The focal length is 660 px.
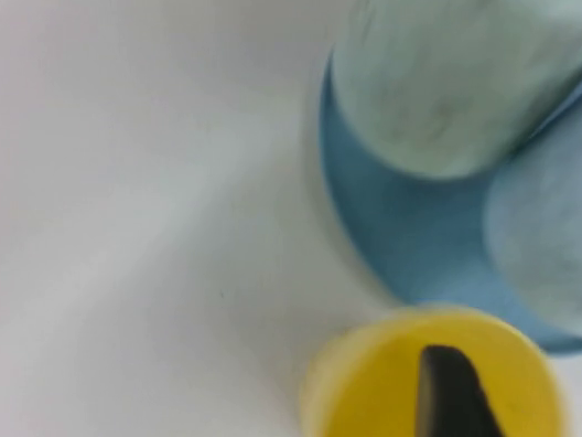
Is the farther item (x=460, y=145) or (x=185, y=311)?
(x=185, y=311)

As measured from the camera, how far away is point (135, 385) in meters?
0.291

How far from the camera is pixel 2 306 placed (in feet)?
0.964

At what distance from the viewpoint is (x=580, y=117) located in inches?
7.69

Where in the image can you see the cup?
(369, 418)

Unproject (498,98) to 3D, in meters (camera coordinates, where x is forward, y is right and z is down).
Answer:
(0.198, 0.061, -0.035)

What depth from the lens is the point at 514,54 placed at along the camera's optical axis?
0.602 feet

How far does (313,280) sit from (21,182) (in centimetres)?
14.1

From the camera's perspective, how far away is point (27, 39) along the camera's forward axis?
1.056 feet

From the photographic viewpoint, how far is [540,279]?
229mm

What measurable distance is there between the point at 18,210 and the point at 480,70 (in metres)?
0.214

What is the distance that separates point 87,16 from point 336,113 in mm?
130

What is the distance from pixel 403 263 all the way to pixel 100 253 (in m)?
0.138

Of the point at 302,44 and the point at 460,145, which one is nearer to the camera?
the point at 460,145

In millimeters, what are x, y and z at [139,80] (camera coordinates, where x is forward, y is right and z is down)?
(323, -73, -67)

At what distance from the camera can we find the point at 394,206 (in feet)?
1.016

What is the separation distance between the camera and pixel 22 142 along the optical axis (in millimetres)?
311

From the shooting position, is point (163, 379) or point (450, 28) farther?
point (163, 379)
